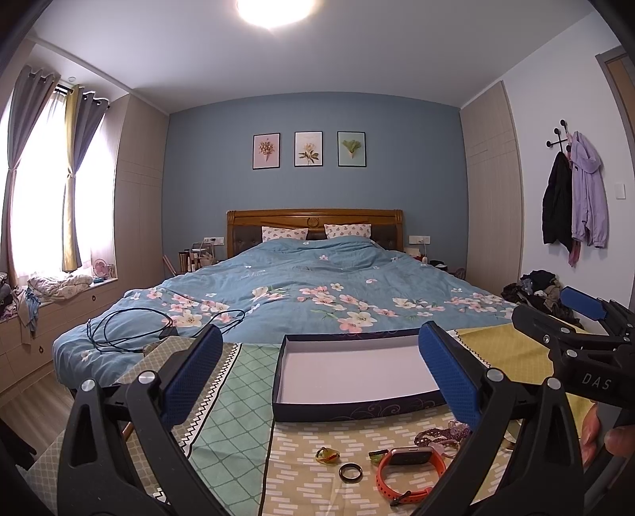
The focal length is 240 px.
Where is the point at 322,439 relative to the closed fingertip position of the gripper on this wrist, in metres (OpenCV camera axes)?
(0.002, 0.165, 0.080)

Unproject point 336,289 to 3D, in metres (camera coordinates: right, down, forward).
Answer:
(0.070, 0.144, 1.030)

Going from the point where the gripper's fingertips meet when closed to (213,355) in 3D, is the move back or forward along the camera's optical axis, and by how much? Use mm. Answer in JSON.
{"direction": "back", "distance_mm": 34}

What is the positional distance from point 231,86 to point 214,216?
4.767 feet

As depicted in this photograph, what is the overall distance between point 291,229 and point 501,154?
7.191 ft

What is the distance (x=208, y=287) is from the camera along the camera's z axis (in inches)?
45.22

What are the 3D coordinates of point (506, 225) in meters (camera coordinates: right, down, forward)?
(1.714, -0.278, 1.757)

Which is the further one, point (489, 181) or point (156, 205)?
point (156, 205)

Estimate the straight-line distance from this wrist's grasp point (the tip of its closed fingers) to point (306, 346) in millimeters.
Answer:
309

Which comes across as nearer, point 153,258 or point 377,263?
point 377,263

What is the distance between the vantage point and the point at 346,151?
7.808ft

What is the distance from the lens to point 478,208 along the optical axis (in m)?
2.218

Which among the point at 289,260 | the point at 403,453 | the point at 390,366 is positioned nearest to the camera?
the point at 403,453

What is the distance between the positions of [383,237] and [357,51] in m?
1.788

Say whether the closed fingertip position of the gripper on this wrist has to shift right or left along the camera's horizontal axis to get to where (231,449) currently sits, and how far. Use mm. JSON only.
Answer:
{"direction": "left", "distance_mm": 91}

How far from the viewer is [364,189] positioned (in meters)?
2.424

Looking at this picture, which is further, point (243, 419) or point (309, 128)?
point (309, 128)

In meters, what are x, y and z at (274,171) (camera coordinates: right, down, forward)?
(-0.481, -0.882, 2.416)

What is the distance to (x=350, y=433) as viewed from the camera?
0.721ft

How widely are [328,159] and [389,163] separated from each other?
648 millimetres

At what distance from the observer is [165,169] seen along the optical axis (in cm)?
241.6

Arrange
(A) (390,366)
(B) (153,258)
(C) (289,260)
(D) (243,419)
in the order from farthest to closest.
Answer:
(B) (153,258)
(C) (289,260)
(A) (390,366)
(D) (243,419)

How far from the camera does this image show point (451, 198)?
241.7 cm

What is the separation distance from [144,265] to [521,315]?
2.911m

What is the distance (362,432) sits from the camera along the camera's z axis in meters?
0.219

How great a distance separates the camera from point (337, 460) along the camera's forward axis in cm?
18.0

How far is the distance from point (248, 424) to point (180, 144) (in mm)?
3095
